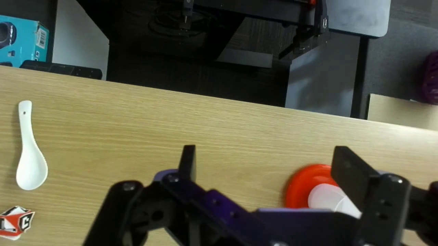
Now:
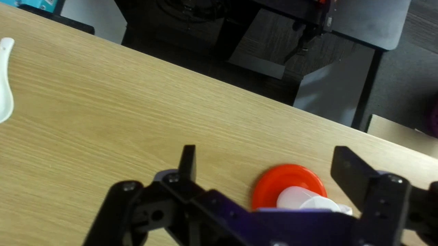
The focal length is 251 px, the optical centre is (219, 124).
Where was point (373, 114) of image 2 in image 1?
[371, 94]
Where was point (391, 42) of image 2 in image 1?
[381, 29]
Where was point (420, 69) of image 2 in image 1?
[406, 42]
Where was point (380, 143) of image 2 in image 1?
[389, 127]
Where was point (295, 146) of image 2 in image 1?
[314, 146]
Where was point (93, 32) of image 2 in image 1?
[101, 76]
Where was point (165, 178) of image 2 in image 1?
on the gripper
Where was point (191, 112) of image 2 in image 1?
[214, 135]
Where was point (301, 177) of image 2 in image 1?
[326, 174]
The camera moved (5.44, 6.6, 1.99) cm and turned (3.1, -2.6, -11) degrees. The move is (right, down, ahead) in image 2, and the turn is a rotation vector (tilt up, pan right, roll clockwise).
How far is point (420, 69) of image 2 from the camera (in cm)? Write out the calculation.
In image 1: (406, 42)
Lens distortion: small
Without the rotation = (406, 42) rotated by (-3.1, 2.6, 11) degrees = (433, 93)
Shift in y = 93 - 69 = 24 px
Pixels from centre = 93 - 124 = -31 px
Depth = (focal length * move down - pixels from centre * move ahead) / shift = (251 * 6.6 - (-31) * 1.99) / 24 = (1656.6 - (-61.69)) / 24 = 1718.29 / 24 = 71.6 cm
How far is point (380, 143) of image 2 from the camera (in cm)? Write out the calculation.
In image 1: (389, 127)
Lens distortion: small
Without the rotation = (389, 127) rotated by (-3.1, 2.6, 11) degrees = (402, 176)
Shift in y = 176 - 143 = 33 px
Pixels from centre = 176 - 124 = 52 px
Depth = (focal length * move down - pixels from centre * move ahead) / shift = (251 * 6.6 - 52 * 1.99) / 33 = (1656.6 - 103.48) / 33 = 1553.12 / 33 = 47.1 cm
